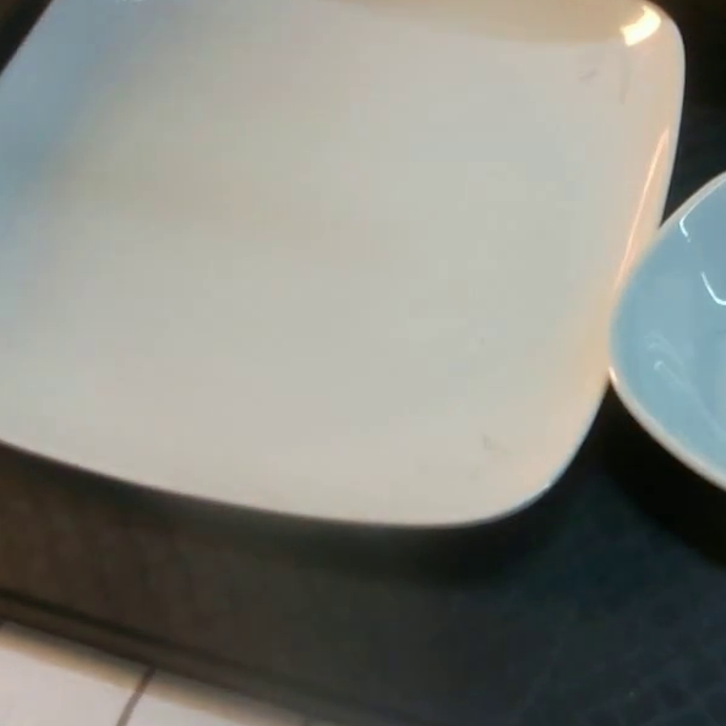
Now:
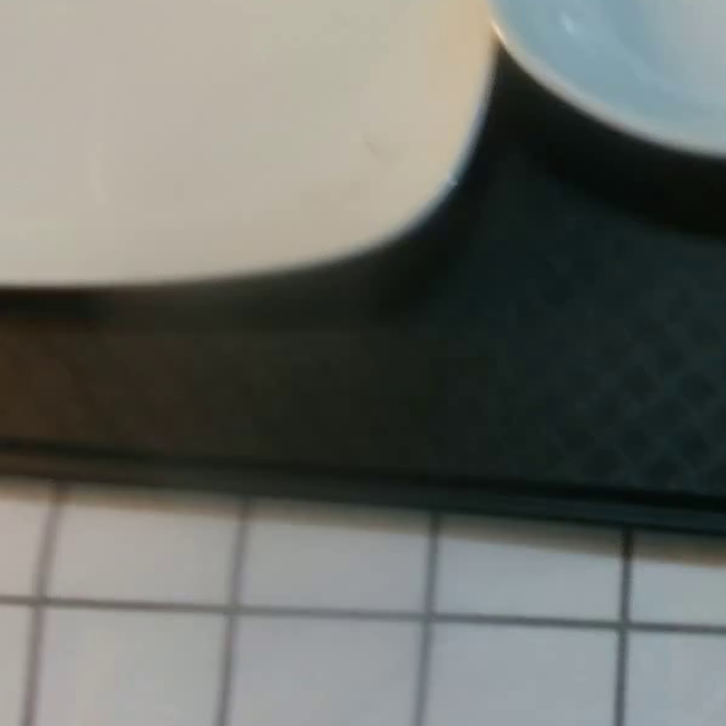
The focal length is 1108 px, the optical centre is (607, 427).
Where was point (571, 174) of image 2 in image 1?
[646, 502]
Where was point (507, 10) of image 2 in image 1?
[623, 359]
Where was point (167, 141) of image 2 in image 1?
[321, 407]
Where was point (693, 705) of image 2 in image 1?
out of view
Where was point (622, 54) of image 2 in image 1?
[706, 417]
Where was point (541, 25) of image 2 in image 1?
[649, 382]
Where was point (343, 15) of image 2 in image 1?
[488, 341]
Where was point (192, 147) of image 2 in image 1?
[341, 416]
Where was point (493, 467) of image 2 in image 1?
out of view
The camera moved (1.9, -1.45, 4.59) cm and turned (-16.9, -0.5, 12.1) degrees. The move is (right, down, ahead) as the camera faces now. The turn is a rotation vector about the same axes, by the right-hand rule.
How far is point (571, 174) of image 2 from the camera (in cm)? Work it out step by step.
Match in image 1: (646, 502)
Lens distortion: small
With the camera's turn undone = (646, 502) rotated by (16.9, 0.5, -12.1) degrees = (637, 162)
Parallax in x = 637 - 571 = 66 px
Pixels from centre = 637 - 607 = 30 px
Depth = (focal length * move right - pixels from centre * move ahead) / parallax = (1108 * 1.9 - 30 * 4.59) / 66 = (2105.2 - 137.7) / 66 = 1967.5 / 66 = 29.8 cm
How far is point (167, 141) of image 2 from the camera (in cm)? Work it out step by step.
Match in image 1: (321, 407)
Lens distortion: small
With the camera's turn undone = (321, 407) rotated by (16.9, 0.5, -12.1) degrees = (286, 135)
Parallax in x = 286 - 167 = 119 px
Pixels from centre = 286 - 607 = -321 px
Depth = (focal length * move right - pixels from centre * move ahead) / parallax = (1108 * 1.9 - (-321) * 4.59) / 119 = (2105.2 - (-1473.39)) / 119 = 3578.59 / 119 = 30.1 cm
